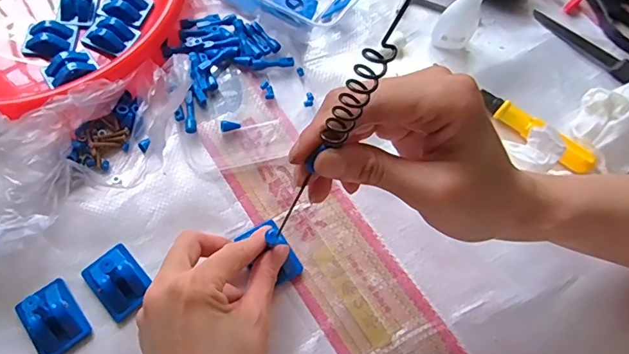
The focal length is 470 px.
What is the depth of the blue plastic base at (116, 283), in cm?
32.0
